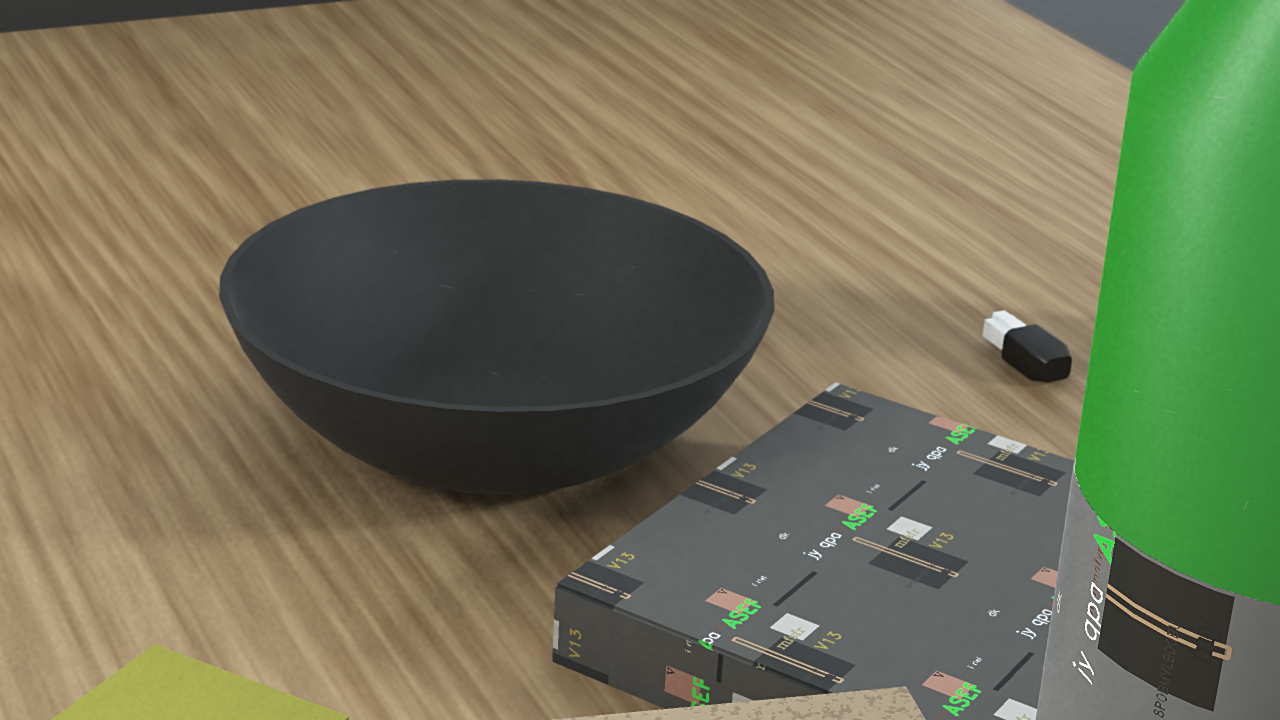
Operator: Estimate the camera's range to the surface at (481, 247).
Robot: 84.0 centimeters.
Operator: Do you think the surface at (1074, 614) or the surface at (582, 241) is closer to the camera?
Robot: The surface at (1074, 614).
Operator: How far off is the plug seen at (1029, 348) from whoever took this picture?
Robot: 83.9 centimeters.
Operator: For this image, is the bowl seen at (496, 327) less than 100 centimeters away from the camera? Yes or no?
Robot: Yes.
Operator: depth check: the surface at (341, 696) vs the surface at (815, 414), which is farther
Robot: The surface at (815, 414).
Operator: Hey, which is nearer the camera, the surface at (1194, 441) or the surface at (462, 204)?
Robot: The surface at (1194, 441).
